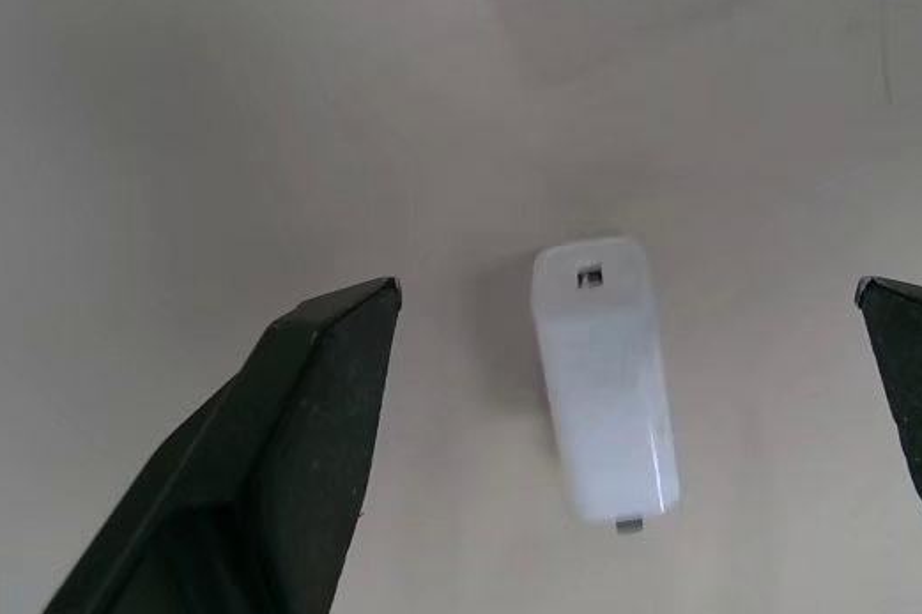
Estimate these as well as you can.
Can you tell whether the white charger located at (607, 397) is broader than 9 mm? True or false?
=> true
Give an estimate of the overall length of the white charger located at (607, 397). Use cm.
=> 6.0
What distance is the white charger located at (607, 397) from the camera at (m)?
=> 0.134
